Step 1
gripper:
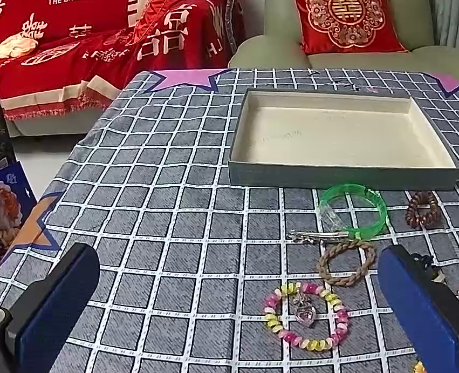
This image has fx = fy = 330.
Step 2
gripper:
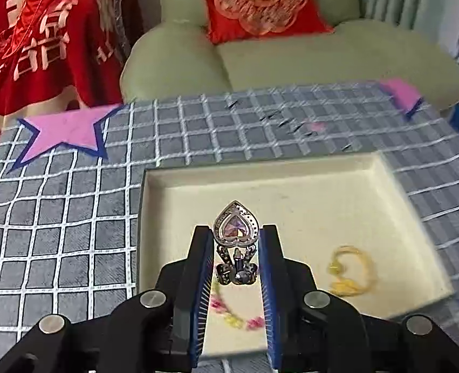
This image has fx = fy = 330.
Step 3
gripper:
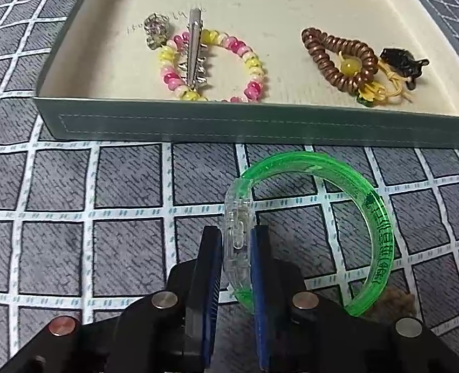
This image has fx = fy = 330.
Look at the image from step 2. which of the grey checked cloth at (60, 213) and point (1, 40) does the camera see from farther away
point (1, 40)
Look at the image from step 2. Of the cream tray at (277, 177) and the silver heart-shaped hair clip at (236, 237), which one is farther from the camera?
the cream tray
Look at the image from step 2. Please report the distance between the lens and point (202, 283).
8.8 centimeters
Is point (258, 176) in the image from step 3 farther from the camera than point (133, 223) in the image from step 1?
no
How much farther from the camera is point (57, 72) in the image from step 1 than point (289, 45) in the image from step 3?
91.5 centimeters
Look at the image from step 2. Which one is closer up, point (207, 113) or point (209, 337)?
point (209, 337)
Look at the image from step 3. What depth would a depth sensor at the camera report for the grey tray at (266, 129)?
16.7 centimeters
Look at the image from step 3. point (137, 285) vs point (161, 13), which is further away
point (161, 13)
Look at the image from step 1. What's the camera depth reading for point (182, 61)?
105.0 centimeters
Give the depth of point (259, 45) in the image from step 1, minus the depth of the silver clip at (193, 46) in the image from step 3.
78.5 centimeters
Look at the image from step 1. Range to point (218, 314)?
27.2 centimeters
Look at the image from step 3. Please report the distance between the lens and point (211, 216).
15.9 centimeters
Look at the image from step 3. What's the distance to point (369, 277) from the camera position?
13.0 centimeters
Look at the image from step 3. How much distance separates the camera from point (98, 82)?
18.7 centimeters
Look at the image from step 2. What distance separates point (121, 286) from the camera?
30.4 centimeters
